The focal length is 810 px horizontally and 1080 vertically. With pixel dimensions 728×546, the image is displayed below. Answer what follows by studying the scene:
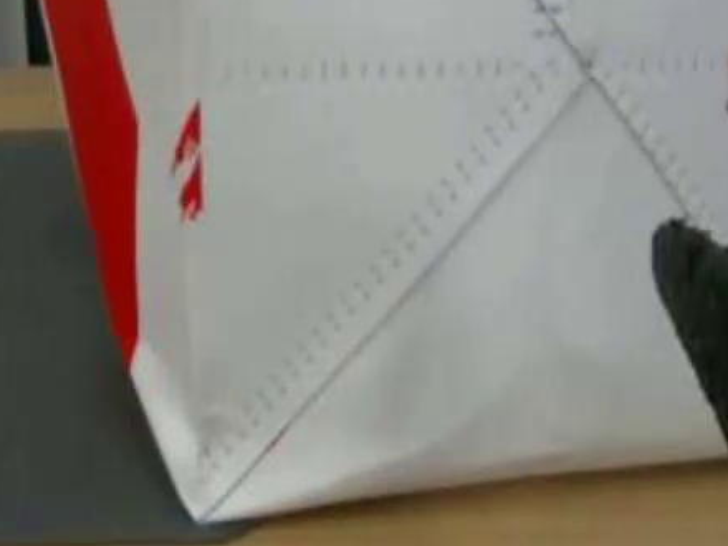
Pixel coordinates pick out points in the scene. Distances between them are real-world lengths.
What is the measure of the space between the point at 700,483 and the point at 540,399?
5.9cm

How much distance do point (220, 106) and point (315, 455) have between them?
0.237 ft

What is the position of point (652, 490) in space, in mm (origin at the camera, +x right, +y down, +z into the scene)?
(80, 46, 240)

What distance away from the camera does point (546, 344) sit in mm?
216

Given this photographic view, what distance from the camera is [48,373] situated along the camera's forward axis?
27.7 cm

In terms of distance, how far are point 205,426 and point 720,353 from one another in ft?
0.427

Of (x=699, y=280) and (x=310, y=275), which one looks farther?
(x=310, y=275)

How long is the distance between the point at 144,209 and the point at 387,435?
77 millimetres

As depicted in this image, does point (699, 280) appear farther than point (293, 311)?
No

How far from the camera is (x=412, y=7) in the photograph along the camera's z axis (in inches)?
7.59

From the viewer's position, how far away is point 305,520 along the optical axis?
0.219m

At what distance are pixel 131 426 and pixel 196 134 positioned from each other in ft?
0.301

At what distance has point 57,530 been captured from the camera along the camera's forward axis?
0.209m

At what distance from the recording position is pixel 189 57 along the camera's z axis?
18.9 centimetres

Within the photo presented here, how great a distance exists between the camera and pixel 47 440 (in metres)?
0.242

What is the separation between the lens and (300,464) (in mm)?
211

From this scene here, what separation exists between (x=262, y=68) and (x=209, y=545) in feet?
0.307

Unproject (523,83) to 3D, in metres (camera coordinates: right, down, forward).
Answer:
(0.038, -0.035, 0.201)

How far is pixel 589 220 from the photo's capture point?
21.2cm

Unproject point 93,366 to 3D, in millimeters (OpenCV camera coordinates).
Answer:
(-98, 26, 283)
